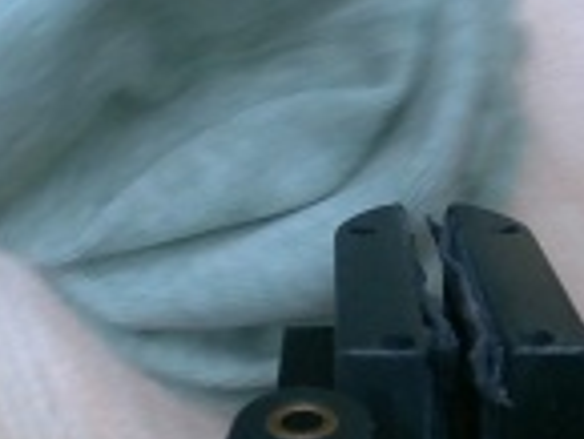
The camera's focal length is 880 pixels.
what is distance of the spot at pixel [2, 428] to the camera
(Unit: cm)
13.6

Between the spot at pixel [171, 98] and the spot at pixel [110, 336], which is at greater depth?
spot at pixel [110, 336]

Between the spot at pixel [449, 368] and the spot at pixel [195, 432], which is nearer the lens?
spot at pixel [449, 368]

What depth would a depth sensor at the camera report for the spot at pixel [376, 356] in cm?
6.7

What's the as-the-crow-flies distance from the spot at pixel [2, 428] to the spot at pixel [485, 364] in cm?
9.1

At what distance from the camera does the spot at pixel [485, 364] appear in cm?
6.9

